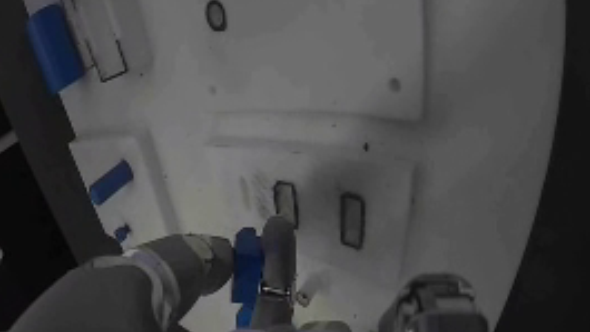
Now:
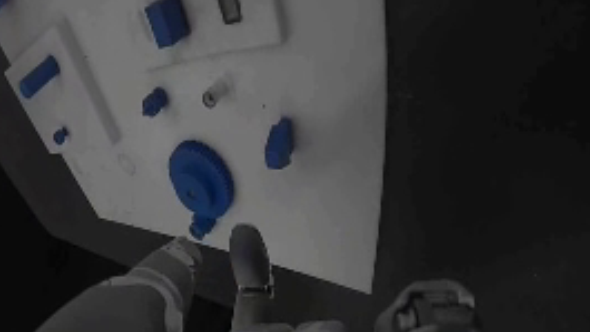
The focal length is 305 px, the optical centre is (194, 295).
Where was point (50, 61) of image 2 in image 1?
[123, 166]
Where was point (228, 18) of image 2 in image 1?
[345, 239]
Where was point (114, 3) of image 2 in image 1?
[214, 155]
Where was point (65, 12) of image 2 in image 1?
[149, 124]
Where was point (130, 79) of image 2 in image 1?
[213, 223]
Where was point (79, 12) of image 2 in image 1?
[166, 133]
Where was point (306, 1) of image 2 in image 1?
[432, 256]
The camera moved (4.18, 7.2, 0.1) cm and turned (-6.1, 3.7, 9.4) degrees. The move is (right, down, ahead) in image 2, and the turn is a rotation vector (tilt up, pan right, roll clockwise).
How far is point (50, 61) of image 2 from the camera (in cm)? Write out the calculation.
Match in image 1: (123, 166)
Lens distortion: too large to triangulate
Depth by eye ≈ 22.5 cm
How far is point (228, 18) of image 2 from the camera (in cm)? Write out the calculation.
Match in image 1: (345, 239)
Lens distortion: too large to triangulate
Depth by eye ≈ 13.8 cm
